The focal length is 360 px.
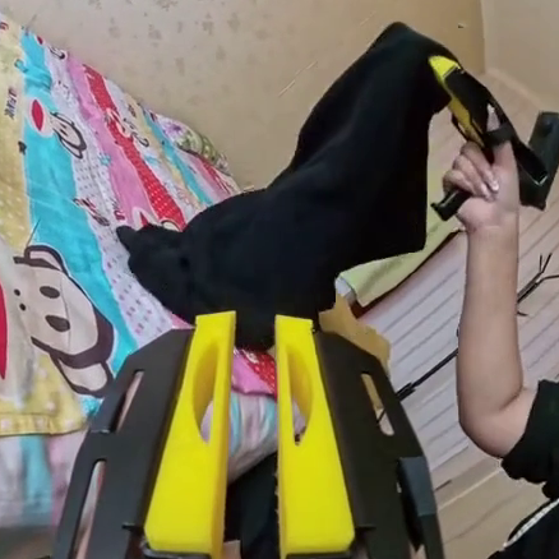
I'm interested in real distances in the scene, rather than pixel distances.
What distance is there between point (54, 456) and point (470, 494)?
1939mm

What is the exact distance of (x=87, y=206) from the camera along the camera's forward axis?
594mm

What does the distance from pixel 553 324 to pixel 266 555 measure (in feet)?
9.604

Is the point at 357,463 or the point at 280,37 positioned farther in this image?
the point at 280,37

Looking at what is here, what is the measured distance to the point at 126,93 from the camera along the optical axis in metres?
1.602

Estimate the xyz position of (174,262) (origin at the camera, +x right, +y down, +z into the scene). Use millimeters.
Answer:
(-153, -27, 516)

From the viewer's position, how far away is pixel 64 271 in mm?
391

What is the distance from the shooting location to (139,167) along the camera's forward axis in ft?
3.221

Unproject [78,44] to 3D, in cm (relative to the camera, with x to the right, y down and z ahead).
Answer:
(-87.8, -109.9, 131.0)

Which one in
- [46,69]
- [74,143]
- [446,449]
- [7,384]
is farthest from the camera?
[446,449]

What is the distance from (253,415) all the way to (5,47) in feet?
4.112

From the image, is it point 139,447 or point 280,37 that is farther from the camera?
point 280,37

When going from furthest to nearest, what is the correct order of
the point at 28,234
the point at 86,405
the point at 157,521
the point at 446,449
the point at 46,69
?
the point at 446,449
the point at 46,69
the point at 28,234
the point at 86,405
the point at 157,521

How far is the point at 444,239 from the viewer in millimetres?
2755

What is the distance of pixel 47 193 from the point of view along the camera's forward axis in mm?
493

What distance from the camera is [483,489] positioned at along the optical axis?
1429mm

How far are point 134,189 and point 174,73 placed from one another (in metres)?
1.231

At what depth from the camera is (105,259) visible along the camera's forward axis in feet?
1.585

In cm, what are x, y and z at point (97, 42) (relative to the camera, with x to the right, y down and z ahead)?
(-80.7, -112.0, 136.0)

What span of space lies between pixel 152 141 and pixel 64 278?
1.163 m

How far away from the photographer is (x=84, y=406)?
11.29 inches

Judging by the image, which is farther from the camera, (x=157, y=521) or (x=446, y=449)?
(x=446, y=449)

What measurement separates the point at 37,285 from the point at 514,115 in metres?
3.775
